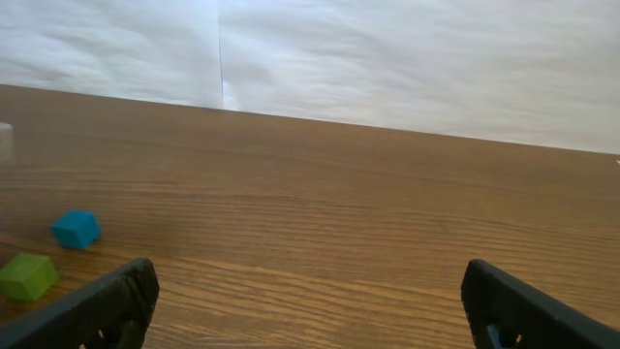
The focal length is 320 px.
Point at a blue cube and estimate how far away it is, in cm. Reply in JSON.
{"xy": [76, 231], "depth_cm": 30.5}
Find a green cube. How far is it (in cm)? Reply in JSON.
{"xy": [29, 275], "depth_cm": 25.5}
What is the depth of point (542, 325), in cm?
6.5
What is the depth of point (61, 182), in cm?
40.4
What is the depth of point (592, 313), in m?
0.30
